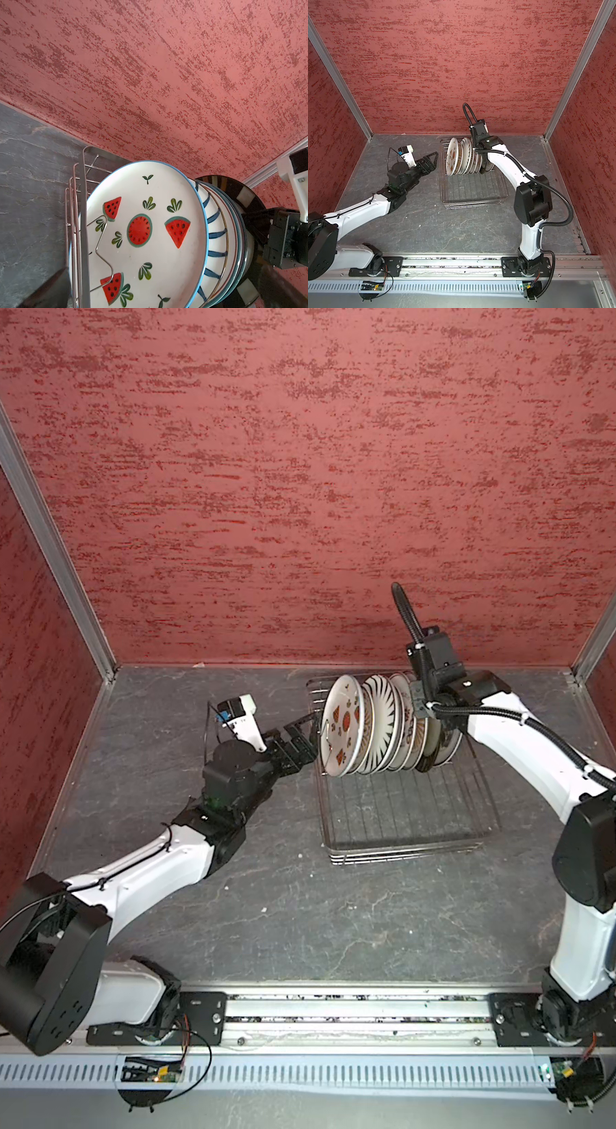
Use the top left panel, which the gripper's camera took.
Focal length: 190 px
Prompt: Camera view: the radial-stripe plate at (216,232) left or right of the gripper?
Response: Right.

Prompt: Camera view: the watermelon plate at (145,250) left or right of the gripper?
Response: Left.

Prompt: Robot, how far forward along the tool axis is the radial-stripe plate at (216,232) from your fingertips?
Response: 5.4 inches.

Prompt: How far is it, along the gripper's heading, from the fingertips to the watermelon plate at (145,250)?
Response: 4.5 inches.

